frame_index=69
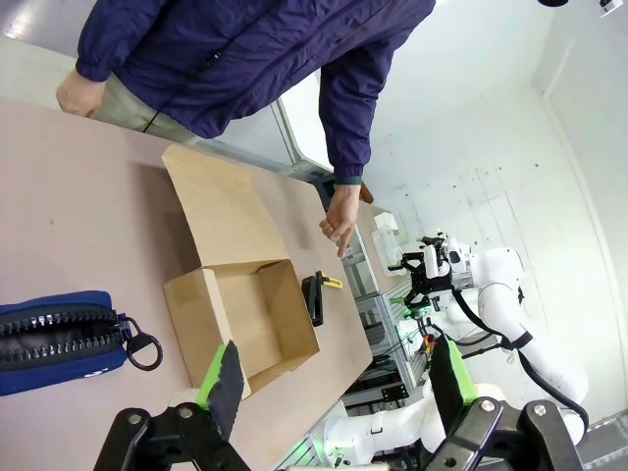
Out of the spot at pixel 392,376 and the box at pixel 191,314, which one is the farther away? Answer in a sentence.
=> Between the box at pixel 191,314 and the spot at pixel 392,376, the one that lies farther from the camera is the spot at pixel 392,376.
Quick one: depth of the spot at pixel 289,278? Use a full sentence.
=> The distance from the camera to the spot at pixel 289,278 comes out to 658 millimeters.
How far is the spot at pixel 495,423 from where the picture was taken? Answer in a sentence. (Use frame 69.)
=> In camera coordinates, the spot at pixel 495,423 has a depth of 90 millimeters.
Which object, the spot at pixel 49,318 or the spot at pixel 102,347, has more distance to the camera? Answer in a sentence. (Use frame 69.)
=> Checking the spot at pixel 49,318 against the spot at pixel 102,347, the farther from the camera turns out to be the spot at pixel 102,347.
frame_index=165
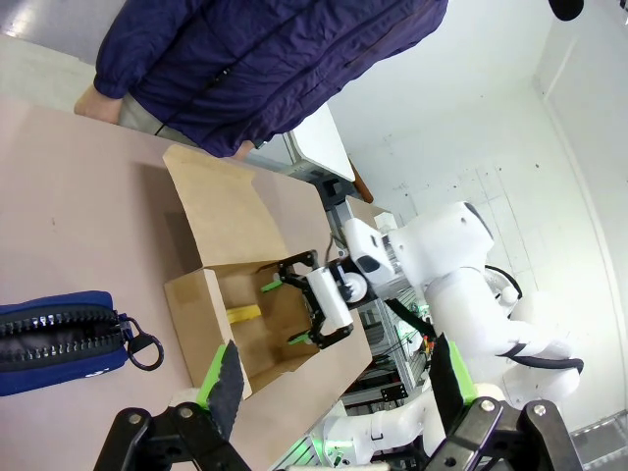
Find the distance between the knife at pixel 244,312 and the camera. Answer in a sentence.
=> Seen from the camera, the knife at pixel 244,312 lies at a depth of 602 millimeters.
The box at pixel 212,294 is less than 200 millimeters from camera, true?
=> no
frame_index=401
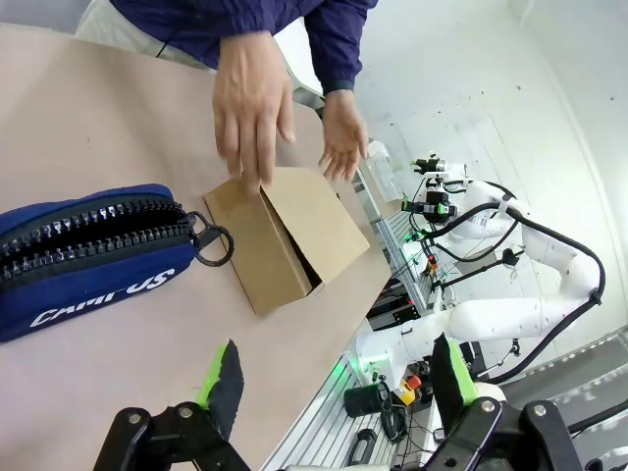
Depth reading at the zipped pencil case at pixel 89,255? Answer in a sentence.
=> The zipped pencil case at pixel 89,255 has a depth from the camera of 204 millimeters.
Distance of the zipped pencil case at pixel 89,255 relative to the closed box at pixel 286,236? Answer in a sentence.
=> A straight line from the closed box at pixel 286,236 to the zipped pencil case at pixel 89,255 would be 276 millimeters long.
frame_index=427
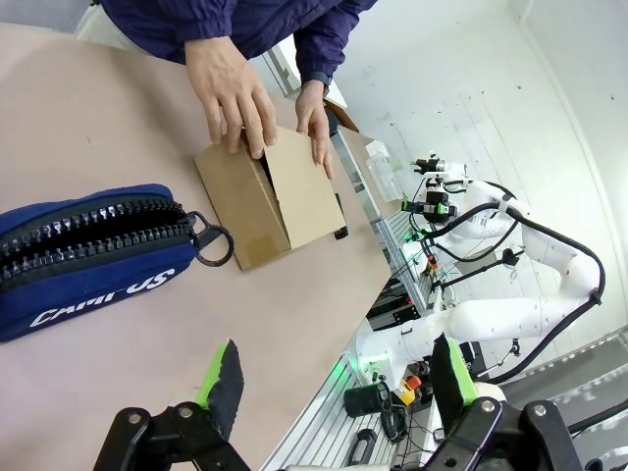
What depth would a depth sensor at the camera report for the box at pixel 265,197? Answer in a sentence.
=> The estimated depth of the box at pixel 265,197 from the camera is 446 millimeters.
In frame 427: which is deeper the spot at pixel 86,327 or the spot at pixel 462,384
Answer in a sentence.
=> Comparing the spot at pixel 462,384 and the spot at pixel 86,327, the more distant object is the spot at pixel 86,327.
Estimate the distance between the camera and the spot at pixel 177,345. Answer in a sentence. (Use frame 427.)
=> Seen from the camera, the spot at pixel 177,345 lies at a depth of 350 millimeters.
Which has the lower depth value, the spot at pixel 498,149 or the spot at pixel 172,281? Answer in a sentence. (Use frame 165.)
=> Between the spot at pixel 498,149 and the spot at pixel 172,281, the one that comes first in depth is the spot at pixel 172,281.
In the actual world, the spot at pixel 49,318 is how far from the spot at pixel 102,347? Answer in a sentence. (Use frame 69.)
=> The 3D distance between the spot at pixel 49,318 and the spot at pixel 102,347 comes to 59 millimeters.
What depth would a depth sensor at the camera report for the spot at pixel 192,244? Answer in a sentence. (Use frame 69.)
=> The z-distance from the camera to the spot at pixel 192,244 is 564 millimeters.
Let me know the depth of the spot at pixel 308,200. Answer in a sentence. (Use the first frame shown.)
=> Relative to the camera, the spot at pixel 308,200 sits at a depth of 1053 millimeters.
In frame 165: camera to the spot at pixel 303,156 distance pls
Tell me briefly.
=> The depth of the spot at pixel 303,156 is 1196 millimeters.
